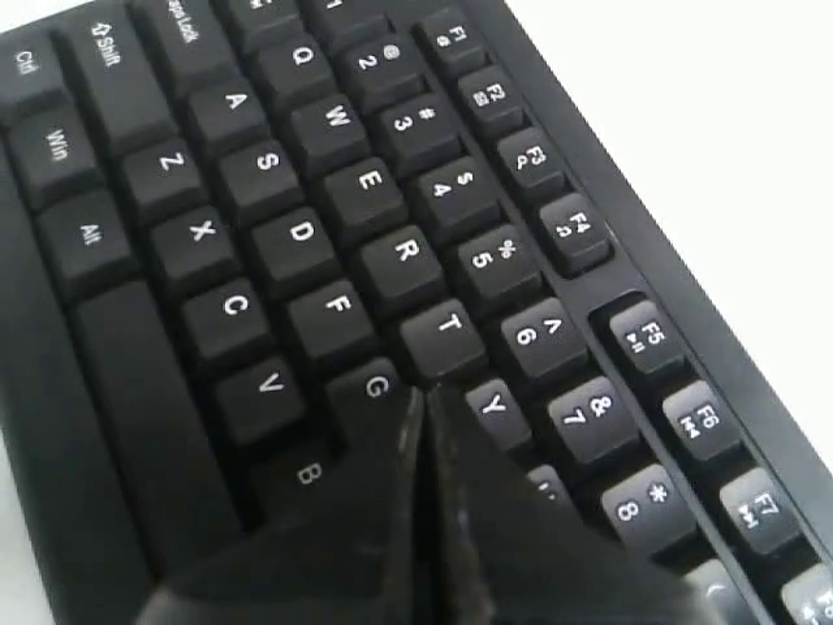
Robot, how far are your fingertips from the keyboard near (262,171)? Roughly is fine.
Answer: Something like 0.07 m.
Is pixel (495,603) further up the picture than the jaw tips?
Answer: No.
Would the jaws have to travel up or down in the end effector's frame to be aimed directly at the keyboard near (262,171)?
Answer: It's up in the gripper's frame.
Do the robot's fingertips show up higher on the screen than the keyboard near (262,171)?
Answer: No.
